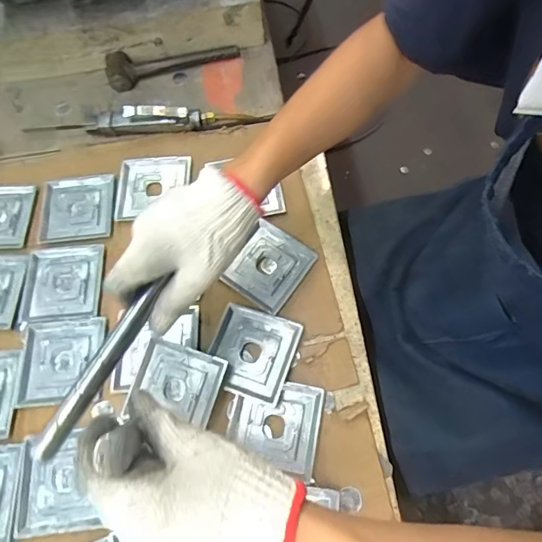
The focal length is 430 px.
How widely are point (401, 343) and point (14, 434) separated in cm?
42.7

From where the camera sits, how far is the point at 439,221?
0.52m

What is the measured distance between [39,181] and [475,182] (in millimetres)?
578

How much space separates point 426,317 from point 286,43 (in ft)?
2.21

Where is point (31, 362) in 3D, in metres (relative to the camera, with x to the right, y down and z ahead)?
(-0.265, 0.101, 0.491)

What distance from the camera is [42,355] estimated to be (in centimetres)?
49.3

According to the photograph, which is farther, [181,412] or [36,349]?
[36,349]

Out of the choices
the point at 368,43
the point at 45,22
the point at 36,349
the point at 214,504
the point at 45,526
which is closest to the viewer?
the point at 214,504

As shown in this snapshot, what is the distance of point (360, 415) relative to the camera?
437 millimetres

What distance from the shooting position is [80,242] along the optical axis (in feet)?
1.76

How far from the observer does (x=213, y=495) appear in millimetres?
266

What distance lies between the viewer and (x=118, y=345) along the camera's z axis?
1.159 feet

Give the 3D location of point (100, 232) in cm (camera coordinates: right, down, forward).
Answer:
(-21.2, -4.9, 54.0)

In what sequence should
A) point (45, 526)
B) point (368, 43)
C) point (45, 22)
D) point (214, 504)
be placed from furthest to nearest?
point (45, 22) > point (45, 526) > point (368, 43) > point (214, 504)

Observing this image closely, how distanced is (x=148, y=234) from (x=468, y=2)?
0.30 metres

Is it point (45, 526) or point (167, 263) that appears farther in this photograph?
point (45, 526)

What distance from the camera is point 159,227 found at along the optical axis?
1.101 feet

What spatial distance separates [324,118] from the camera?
38.9 centimetres

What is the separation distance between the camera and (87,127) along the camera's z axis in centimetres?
58.9

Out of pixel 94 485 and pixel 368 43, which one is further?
pixel 368 43

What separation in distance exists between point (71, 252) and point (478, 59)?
1.585 ft

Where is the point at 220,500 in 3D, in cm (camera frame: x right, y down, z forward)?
(-3.0, 13.7, 26.5)

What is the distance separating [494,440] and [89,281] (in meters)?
0.47
